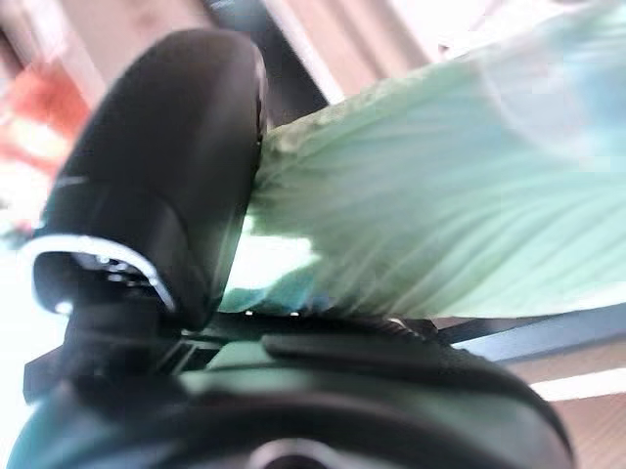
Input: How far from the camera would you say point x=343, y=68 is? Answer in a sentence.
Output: Seen from the camera, point x=343, y=68 lies at a depth of 0.250 m.
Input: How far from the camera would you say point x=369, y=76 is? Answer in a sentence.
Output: Seen from the camera, point x=369, y=76 lies at a depth of 0.253 m.
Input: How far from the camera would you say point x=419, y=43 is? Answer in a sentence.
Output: Seen from the camera, point x=419, y=43 lies at a depth of 0.269 m.
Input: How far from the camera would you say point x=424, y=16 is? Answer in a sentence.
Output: Seen from the camera, point x=424, y=16 lies at a depth of 0.274 m.
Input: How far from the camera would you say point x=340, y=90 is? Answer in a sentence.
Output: Seen from the camera, point x=340, y=90 lies at a depth of 0.246 m.
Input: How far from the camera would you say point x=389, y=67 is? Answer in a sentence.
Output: Seen from the camera, point x=389, y=67 lies at a depth of 0.258 m.
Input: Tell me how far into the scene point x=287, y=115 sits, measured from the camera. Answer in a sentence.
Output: Relative to the camera, point x=287, y=115 sits at a depth of 0.256 m.
